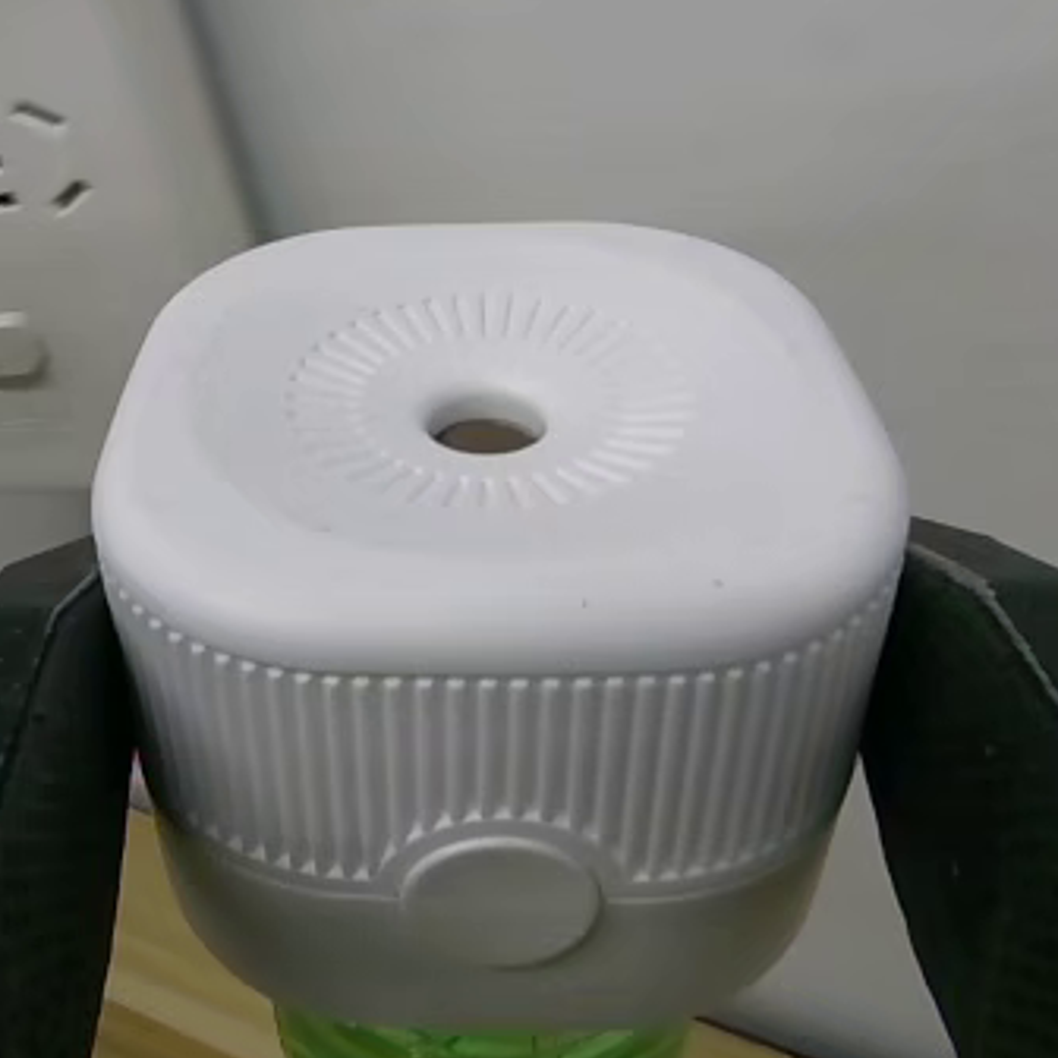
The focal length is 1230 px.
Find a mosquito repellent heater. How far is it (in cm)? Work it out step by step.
Pixel: (502, 527)
Edges: (140, 703), (864, 703)
Size in the image = 864 - 140 = 724 px
Physical size ~ 4.8 cm
Distance from the camera = focal length * physical size / size in the image = 1230 * 4.8 / 724 = 8.2 cm
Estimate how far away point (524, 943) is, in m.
0.08
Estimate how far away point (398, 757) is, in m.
0.07
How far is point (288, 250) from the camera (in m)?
0.12
